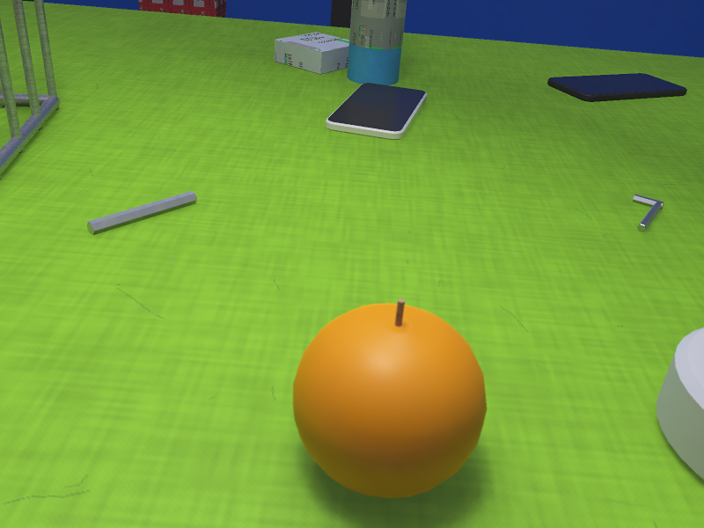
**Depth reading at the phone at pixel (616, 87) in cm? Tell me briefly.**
The phone at pixel (616, 87) sits 79.8 centimetres from the camera.

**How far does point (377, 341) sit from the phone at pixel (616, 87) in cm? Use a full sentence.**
A straight line from the phone at pixel (616, 87) to point (377, 341) would be 68.6 centimetres long.

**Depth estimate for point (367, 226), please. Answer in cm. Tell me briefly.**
The scene depth at point (367, 226) is 45.1 centimetres.

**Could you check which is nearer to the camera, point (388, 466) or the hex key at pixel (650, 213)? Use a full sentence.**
Of point (388, 466) and the hex key at pixel (650, 213), the one in front from the camera's view is point (388, 466).

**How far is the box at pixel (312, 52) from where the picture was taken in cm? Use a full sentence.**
The picture puts the box at pixel (312, 52) at a depth of 77.7 centimetres.

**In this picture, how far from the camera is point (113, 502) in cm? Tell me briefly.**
Measured from the camera, point (113, 502) is 24.4 centimetres away.

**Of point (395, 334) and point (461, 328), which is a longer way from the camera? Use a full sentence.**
Comparing point (461, 328) and point (395, 334), the more distant object is point (461, 328).

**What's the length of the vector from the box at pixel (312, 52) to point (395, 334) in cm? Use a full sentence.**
Measured point to point, the box at pixel (312, 52) and point (395, 334) are 61.0 centimetres apart.

